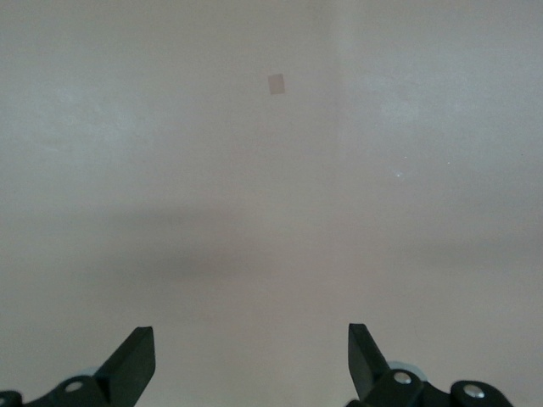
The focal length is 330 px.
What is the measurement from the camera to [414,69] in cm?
51.0

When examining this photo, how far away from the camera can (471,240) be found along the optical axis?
55.5cm

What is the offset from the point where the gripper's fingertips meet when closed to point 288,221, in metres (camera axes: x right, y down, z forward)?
(0.034, -0.038, 0.397)

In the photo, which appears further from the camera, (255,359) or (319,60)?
(255,359)

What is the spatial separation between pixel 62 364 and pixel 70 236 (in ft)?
0.85

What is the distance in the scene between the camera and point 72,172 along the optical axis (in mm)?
559

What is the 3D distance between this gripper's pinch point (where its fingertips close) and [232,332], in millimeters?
475

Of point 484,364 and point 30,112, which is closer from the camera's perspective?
point 30,112

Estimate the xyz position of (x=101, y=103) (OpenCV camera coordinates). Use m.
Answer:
(-0.284, -0.170, 0.537)

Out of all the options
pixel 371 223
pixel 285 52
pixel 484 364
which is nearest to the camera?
pixel 285 52

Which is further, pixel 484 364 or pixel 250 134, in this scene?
pixel 484 364

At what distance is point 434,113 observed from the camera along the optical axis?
0.52 m

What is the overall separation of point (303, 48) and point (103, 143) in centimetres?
36.2

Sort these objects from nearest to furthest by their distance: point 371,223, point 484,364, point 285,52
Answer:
point 285,52, point 371,223, point 484,364

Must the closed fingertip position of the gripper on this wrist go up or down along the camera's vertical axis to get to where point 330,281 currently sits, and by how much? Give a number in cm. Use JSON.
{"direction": "down", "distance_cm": 6.8}

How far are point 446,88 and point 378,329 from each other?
0.42 m

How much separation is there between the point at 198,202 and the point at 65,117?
0.852ft

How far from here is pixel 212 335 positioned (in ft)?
1.99

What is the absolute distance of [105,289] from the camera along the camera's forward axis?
0.60m

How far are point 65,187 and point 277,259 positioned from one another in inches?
15.27

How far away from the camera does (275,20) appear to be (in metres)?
0.50

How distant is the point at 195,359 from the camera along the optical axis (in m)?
0.62

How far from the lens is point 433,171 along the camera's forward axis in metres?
0.54

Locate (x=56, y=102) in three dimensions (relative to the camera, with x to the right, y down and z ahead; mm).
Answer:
(-360, -174, 538)

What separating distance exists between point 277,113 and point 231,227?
206mm

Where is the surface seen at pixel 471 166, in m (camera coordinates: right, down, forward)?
(0.322, -0.066, 0.533)

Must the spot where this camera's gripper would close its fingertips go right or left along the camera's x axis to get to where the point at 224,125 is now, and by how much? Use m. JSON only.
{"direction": "left", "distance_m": 0.071}
